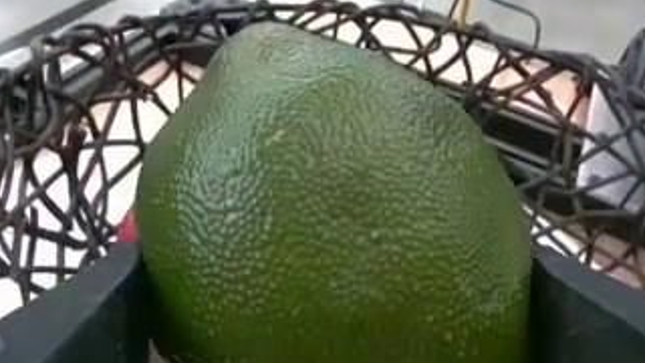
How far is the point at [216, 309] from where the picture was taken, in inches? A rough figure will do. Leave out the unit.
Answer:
4
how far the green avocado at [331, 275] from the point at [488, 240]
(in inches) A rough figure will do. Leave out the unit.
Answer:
1
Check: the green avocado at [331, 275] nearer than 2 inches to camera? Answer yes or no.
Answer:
No.
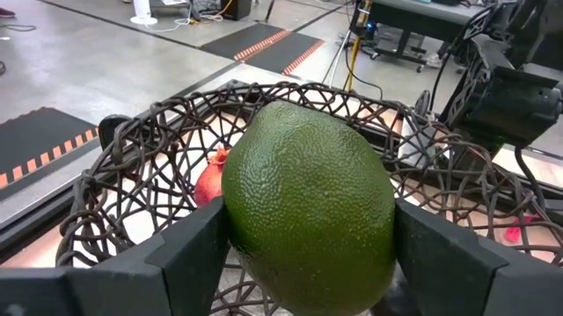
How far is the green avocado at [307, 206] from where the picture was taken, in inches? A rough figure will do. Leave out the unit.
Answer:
3
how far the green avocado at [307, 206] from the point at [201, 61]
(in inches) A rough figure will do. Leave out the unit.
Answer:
111
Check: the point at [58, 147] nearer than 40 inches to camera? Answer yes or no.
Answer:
No.
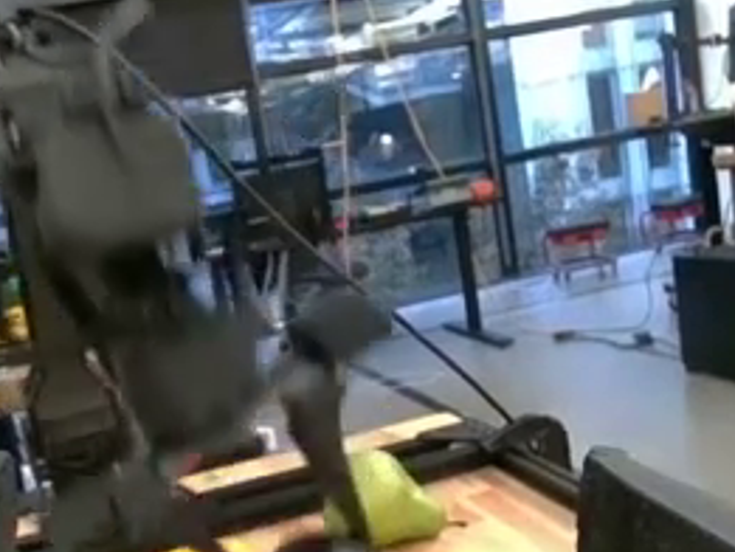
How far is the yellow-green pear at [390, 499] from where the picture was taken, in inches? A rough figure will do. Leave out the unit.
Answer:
27
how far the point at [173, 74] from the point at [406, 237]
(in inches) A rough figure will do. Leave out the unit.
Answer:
58
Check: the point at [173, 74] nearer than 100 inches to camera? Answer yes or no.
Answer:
No.
